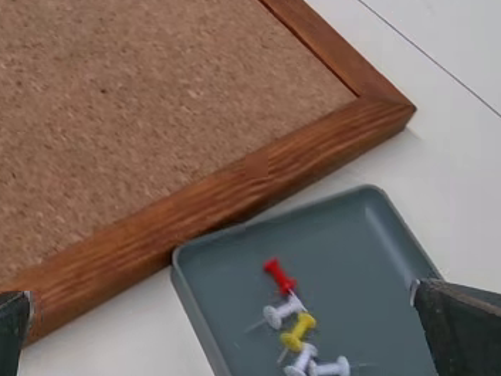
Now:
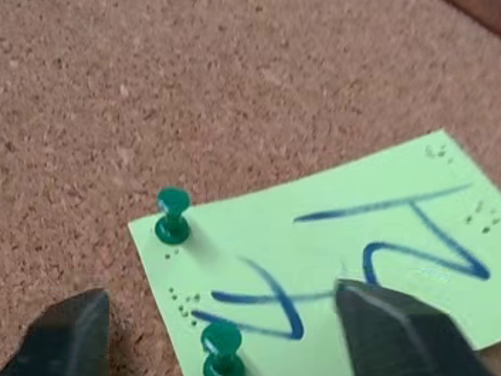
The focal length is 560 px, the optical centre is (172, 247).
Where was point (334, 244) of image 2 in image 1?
out of view
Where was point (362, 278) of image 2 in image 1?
out of view
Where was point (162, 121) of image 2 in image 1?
out of view
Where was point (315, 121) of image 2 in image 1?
out of view
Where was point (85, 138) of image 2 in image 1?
out of view
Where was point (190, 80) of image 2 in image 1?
out of view
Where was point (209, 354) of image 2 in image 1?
out of view
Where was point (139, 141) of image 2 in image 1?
out of view
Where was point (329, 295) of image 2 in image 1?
out of view
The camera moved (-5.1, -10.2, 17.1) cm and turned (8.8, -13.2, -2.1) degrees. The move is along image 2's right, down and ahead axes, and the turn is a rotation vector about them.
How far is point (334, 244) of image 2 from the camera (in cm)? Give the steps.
In image 1: out of view, so can't triangulate
Estimated depth ≈ 11.8 cm
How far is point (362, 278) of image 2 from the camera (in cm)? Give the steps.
In image 1: out of view, so can't triangulate
Estimated depth ≈ 11.2 cm
